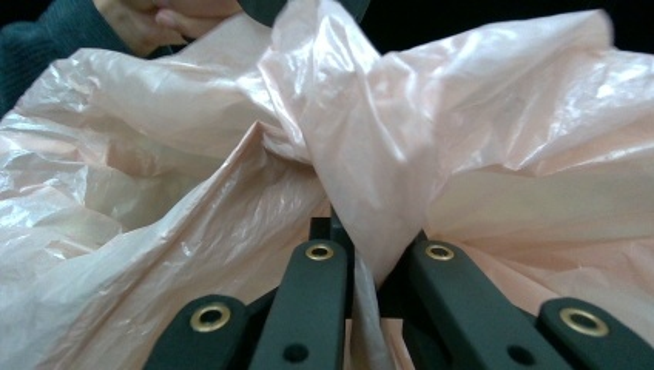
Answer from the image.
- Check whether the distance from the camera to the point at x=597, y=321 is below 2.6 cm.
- nope
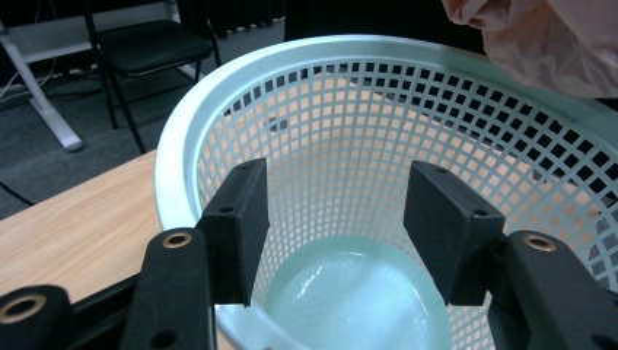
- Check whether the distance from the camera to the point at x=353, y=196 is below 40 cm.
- yep
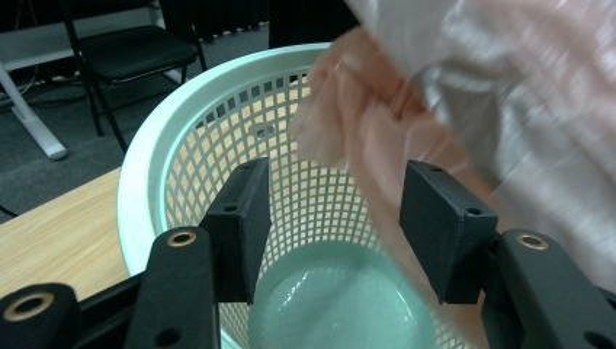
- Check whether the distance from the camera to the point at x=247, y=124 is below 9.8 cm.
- nope
